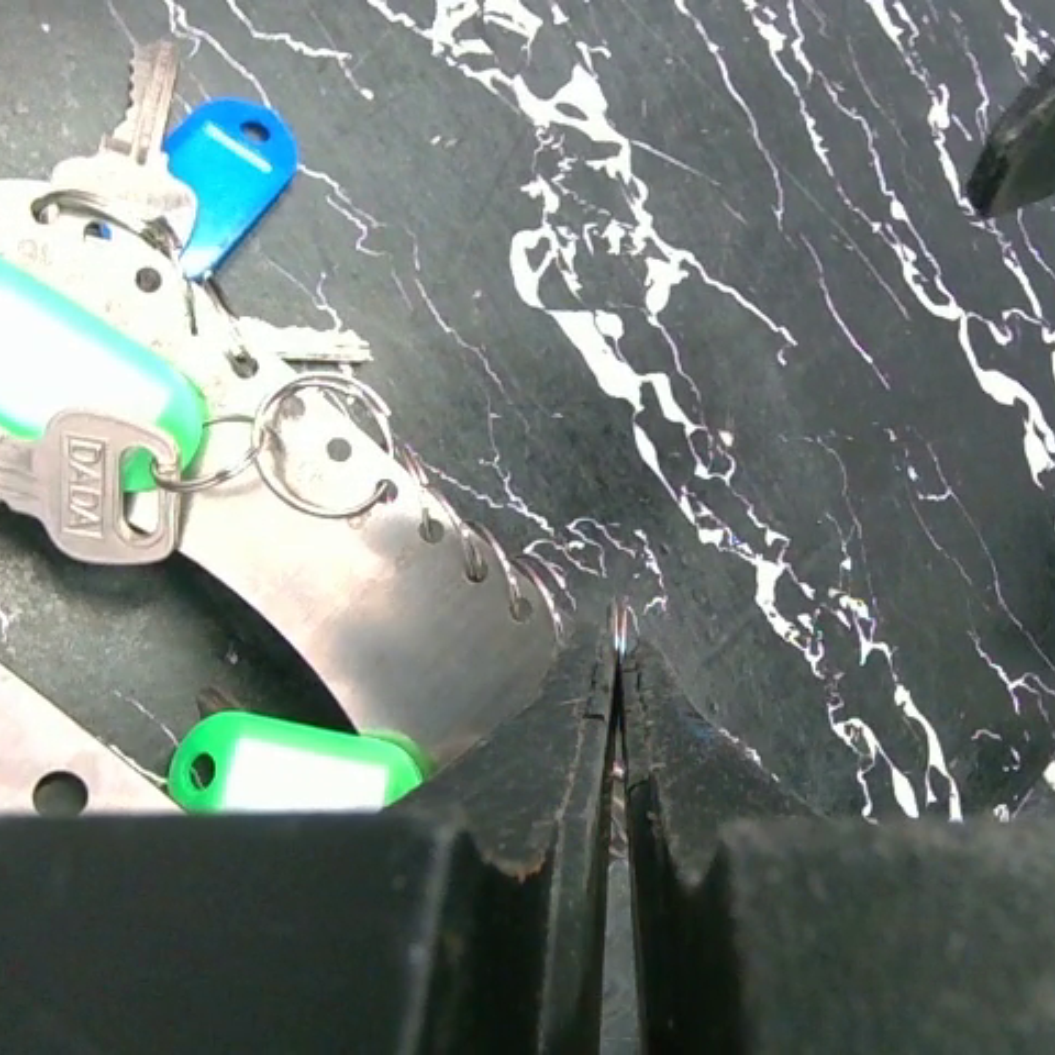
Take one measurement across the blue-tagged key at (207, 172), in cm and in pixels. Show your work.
Real size: about 2.3 cm
Endpoints: (166, 136), (260, 219)
Size in the image = sqrt((260 - 166)^2 + (219 - 136)^2) = 125 px
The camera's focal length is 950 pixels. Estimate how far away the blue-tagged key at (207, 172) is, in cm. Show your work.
Distance = focal length * real size / size in the image = 950 * 2.3 / 125 = 17.5 cm
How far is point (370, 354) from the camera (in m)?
0.203
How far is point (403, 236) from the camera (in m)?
0.213
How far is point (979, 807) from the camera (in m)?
0.279
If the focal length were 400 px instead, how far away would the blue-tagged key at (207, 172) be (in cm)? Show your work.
Distance = focal length * real size / size in the image = 400 * 2.3 / 125 = 7.4 cm
